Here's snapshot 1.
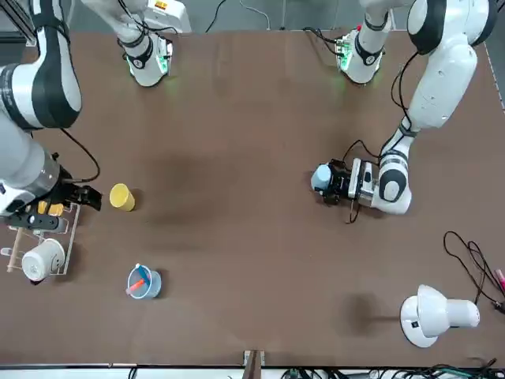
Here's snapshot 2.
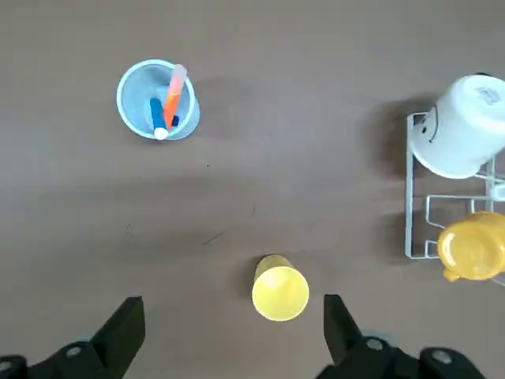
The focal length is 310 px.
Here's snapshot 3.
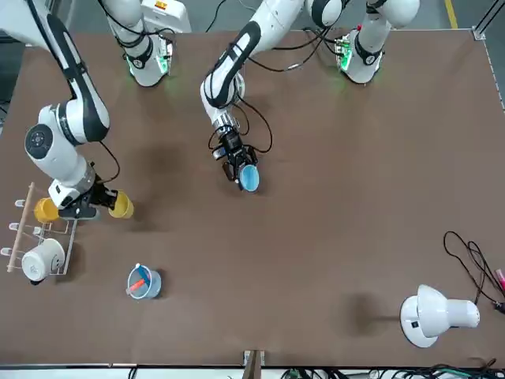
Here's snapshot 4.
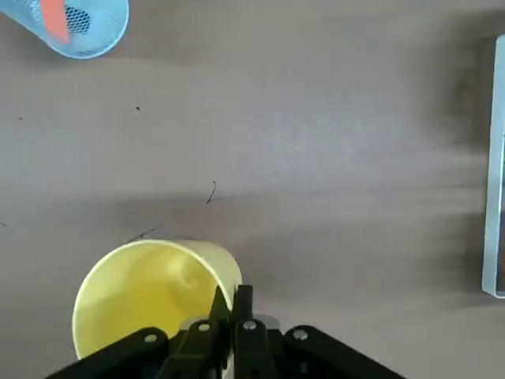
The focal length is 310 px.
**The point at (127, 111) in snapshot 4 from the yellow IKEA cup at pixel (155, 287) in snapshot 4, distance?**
Roughly 153 mm

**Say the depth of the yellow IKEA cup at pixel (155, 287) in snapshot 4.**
Roughly 200 mm

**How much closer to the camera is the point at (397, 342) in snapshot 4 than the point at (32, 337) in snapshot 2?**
202 mm

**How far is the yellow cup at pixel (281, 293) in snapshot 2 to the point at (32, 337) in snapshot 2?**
Roughly 400 mm

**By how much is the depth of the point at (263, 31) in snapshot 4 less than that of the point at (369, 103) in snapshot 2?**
199 mm

